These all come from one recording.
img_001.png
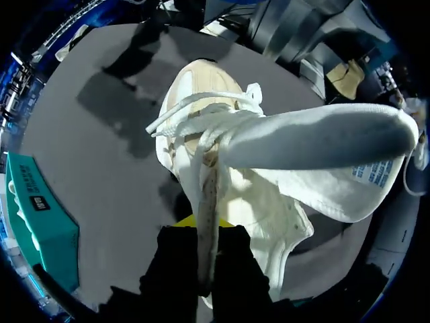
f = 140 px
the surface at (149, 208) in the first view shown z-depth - 225 mm
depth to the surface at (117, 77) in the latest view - 248 mm
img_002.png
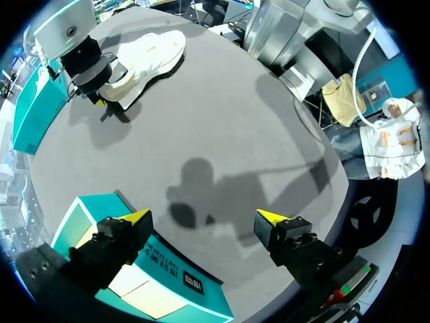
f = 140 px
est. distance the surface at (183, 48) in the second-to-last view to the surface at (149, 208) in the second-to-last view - 372 mm
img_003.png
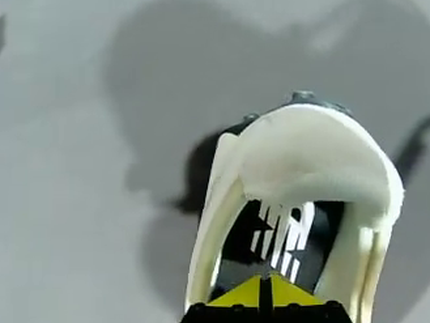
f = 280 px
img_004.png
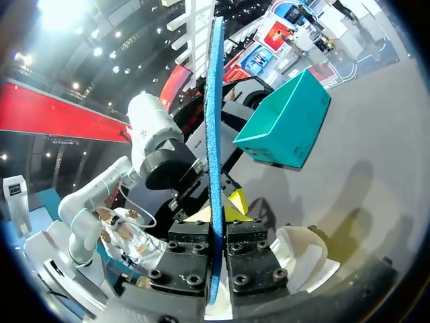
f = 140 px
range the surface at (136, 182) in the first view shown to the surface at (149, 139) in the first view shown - 82 mm
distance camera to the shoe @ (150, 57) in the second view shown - 259 mm
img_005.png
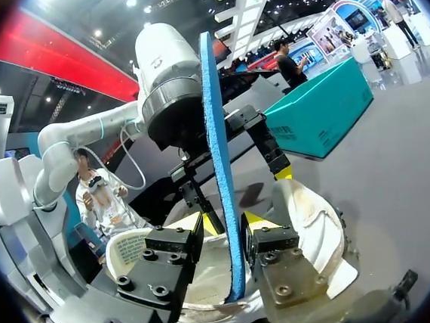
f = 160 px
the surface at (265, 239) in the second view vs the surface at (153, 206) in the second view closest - The surface at (265, 239) in the second view
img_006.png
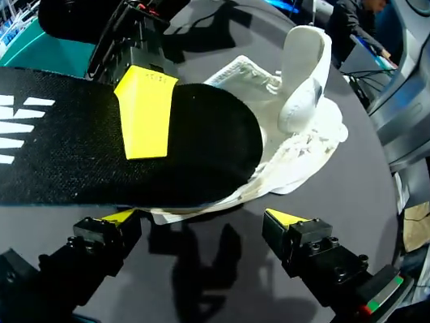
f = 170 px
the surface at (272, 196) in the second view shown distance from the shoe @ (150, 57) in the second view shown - 471 mm
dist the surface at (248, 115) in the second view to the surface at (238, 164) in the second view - 139 mm
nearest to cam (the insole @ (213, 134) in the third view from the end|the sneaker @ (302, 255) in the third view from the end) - The insole
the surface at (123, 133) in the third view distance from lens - 188 mm
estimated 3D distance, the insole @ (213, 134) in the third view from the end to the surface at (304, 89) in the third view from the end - 410 mm
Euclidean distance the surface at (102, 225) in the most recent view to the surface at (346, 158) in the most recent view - 323 mm
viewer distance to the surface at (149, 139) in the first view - 240 mm
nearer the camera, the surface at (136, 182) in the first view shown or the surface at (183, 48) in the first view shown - The surface at (136, 182) in the first view shown
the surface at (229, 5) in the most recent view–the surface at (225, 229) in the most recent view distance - 614 mm
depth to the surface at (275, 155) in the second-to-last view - 155 mm
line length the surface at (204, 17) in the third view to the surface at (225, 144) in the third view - 93 mm
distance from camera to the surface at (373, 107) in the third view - 171 mm
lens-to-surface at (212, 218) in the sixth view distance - 186 mm
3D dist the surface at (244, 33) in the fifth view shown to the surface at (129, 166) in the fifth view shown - 6825 mm
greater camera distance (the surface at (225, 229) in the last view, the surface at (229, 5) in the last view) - The surface at (229, 5) in the last view
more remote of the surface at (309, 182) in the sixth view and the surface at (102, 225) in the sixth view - The surface at (309, 182) in the sixth view
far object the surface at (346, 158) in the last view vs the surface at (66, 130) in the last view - The surface at (346, 158) in the last view
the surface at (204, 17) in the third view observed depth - 180 mm
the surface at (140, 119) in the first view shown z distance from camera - 242 mm
